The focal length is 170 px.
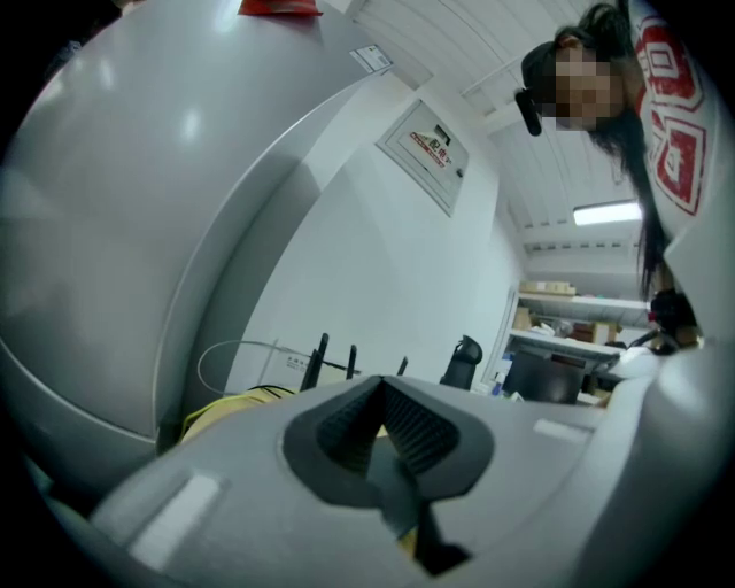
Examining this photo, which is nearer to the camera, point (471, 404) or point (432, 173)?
point (471, 404)

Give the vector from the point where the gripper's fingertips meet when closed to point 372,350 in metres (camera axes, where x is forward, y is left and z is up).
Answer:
(0.448, 0.000, -0.144)

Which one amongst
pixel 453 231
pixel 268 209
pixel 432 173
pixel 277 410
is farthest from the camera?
pixel 453 231

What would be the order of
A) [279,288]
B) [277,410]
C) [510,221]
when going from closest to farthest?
[277,410] < [279,288] < [510,221]

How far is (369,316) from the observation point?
0.540 metres

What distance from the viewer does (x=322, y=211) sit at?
446 millimetres

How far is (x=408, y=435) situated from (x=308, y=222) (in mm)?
484

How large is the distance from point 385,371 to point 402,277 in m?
0.340

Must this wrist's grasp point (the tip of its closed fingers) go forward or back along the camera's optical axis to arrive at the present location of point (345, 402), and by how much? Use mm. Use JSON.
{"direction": "back", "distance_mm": 37}

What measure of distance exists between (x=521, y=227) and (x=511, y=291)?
2.554 feet

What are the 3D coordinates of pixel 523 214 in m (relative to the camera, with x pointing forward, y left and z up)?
(1.337, -1.559, 0.794)

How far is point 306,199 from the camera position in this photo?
554 mm

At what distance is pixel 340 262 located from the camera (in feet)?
1.588

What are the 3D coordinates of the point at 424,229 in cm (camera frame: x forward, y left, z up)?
(60.0, -19.8, 23.1)

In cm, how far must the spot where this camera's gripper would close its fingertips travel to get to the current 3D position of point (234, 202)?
24.9

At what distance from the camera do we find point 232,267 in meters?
0.478

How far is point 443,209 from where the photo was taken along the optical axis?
63.3 centimetres

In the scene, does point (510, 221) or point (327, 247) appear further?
point (510, 221)

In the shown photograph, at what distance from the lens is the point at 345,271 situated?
493 mm

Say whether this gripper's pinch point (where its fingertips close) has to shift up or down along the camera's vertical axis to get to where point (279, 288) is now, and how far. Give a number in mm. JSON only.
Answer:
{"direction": "up", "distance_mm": 61}

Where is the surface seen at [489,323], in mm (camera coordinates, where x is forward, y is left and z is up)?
(1214, -955, -253)

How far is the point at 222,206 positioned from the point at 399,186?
21.62 inches

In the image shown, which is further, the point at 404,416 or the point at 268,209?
the point at 268,209

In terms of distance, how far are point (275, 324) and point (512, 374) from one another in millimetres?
1476

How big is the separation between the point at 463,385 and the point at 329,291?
3.238ft

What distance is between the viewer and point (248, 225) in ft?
1.551

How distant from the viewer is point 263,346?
1.346 feet
